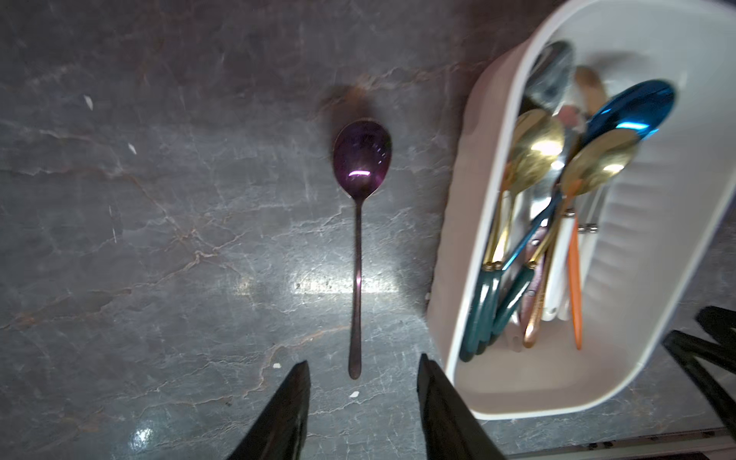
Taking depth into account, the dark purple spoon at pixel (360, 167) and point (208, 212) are 108 mm apart.
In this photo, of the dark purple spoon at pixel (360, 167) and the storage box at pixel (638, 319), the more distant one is the storage box.
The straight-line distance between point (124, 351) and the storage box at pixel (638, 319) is 395 mm.
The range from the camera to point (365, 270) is 208 mm.
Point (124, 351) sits 198 mm from the camera.
